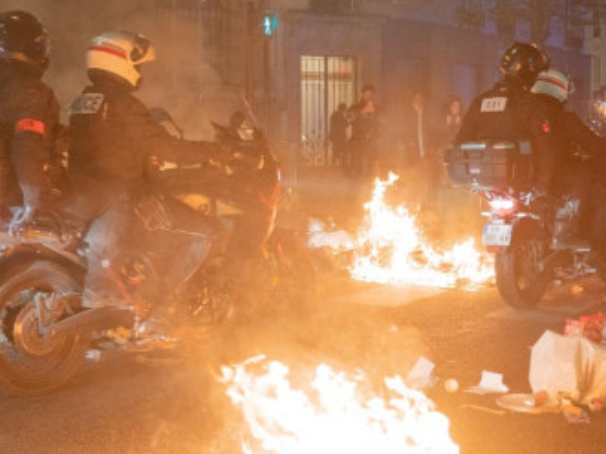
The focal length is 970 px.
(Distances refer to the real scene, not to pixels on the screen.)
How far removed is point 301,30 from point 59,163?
2239 cm

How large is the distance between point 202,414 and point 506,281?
3.33 metres

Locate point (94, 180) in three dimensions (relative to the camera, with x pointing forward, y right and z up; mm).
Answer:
(5378, -1155, 260)

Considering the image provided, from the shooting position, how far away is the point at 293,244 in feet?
22.0

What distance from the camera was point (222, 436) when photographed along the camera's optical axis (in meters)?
4.07

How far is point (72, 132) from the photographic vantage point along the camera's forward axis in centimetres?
551

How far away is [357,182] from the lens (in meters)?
16.3

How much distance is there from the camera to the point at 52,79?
19.9 m

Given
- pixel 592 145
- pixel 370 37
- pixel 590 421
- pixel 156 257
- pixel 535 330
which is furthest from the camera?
pixel 370 37

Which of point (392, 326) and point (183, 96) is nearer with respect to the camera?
point (392, 326)

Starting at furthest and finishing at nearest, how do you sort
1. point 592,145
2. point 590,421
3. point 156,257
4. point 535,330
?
point 592,145 > point 535,330 > point 156,257 > point 590,421

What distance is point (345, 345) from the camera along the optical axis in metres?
6.02

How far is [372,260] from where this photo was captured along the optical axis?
10.1 m

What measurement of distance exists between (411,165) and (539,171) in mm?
8824

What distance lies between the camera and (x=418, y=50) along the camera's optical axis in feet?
98.1

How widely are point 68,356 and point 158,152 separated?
1242 millimetres

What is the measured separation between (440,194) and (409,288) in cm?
261

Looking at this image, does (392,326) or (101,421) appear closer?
(101,421)

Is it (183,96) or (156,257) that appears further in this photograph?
(183,96)

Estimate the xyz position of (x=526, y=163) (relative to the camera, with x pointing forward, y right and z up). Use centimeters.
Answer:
(744, 172, 49)

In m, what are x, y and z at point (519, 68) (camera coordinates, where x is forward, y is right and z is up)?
(7.77, 1.75, 1.28)

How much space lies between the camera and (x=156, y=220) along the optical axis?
5614mm

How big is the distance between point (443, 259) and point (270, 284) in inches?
155
